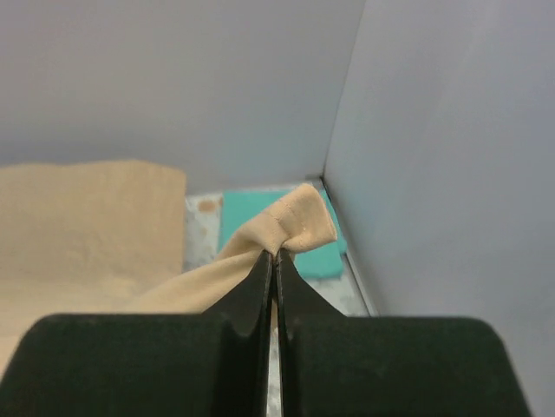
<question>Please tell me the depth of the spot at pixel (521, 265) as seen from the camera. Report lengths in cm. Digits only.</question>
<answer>33.2</answer>
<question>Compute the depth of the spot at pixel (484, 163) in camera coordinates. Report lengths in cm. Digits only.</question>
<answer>35.6</answer>
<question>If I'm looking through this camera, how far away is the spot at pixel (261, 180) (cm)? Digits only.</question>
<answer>80.5</answer>
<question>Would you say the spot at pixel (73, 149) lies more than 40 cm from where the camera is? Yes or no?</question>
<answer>yes</answer>
